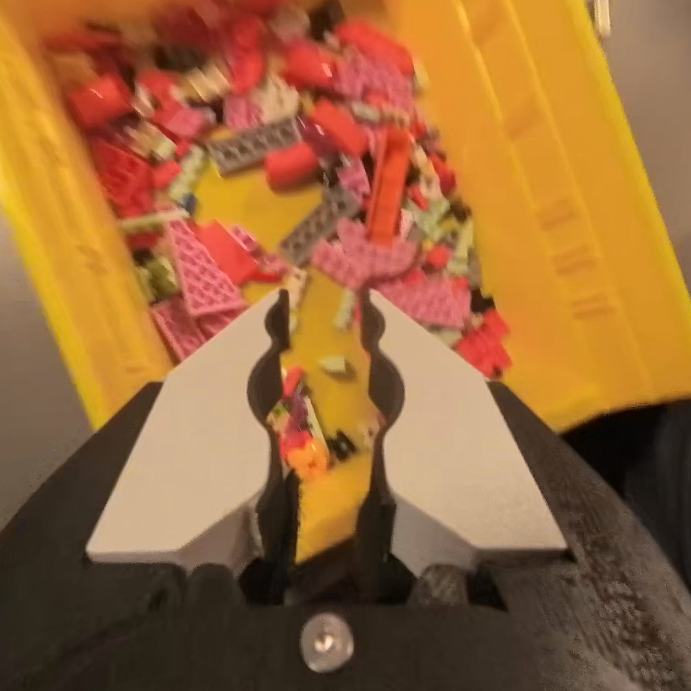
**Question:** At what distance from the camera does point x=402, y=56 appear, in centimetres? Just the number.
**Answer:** 24.8

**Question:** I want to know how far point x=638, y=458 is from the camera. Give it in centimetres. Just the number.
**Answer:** 40.3

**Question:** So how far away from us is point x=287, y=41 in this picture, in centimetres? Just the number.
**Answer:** 24.0

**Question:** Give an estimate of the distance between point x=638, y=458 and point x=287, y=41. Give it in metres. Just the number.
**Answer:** 0.426

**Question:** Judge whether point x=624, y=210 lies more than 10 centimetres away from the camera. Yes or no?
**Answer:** Yes.

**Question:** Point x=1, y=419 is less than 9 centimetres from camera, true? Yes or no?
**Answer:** No.

